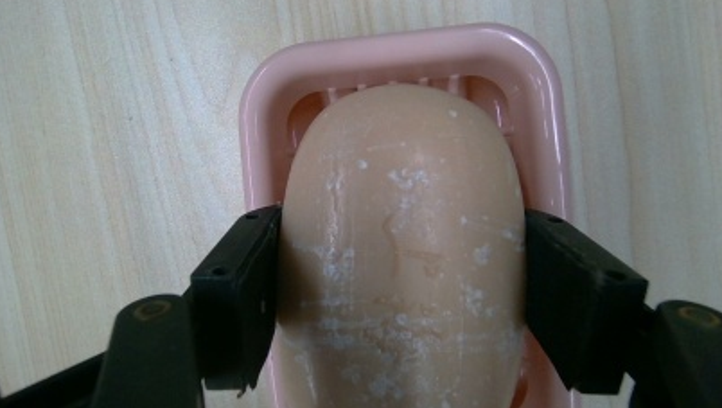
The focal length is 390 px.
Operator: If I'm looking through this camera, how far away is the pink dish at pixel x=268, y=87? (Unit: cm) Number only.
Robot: 10.1
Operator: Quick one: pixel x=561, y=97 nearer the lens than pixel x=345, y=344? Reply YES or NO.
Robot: NO.
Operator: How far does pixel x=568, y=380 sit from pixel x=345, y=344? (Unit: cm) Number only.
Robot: 4.1
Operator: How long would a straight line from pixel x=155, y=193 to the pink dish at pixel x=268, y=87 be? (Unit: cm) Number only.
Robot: 6.8
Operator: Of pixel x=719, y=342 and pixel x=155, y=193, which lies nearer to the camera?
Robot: pixel x=719, y=342
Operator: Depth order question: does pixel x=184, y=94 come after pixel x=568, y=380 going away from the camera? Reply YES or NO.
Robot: YES.
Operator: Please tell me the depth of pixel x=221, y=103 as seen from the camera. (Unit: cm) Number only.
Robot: 13.6
